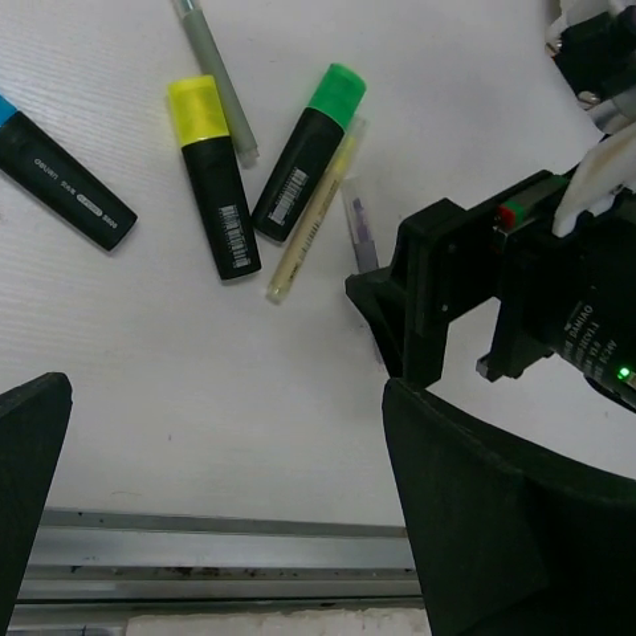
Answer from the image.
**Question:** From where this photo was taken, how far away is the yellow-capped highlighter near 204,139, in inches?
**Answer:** 10.4in

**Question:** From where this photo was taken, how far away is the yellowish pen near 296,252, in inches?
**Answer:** 11.4in

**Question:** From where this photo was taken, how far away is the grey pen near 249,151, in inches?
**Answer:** 11.1in

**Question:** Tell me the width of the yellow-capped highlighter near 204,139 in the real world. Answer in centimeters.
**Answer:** 2.4cm

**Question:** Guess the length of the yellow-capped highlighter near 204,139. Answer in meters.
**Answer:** 0.104m

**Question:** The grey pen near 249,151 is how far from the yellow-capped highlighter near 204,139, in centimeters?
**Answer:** 2.9cm

